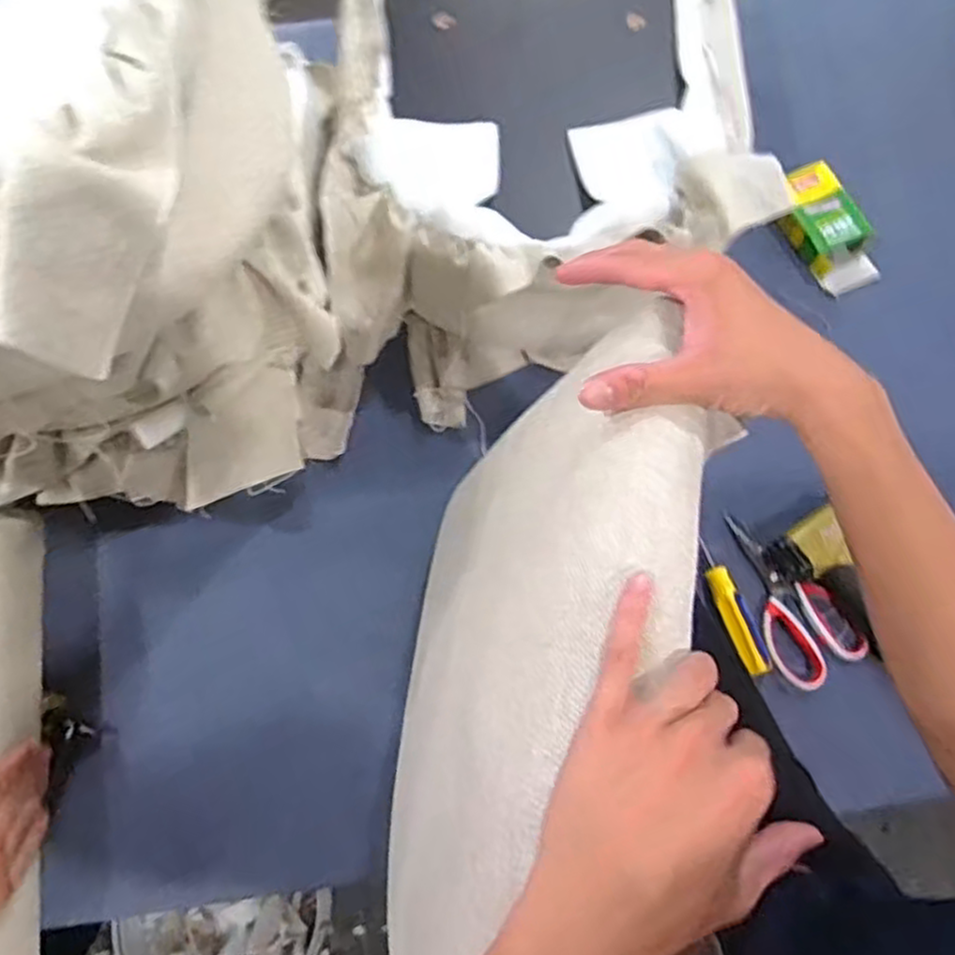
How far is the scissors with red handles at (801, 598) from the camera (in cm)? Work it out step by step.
Endpoints: (739, 522), (792, 685)
True size ≈ 18.0 cm
Size in the image = √((792 - 739)² + (685 - 522)²) = 171 px
Focal length ≈ 740 px
Distance from the camera = focal length × true size / size in the image = 740 × 18.0 / 171 = 77.9 cm
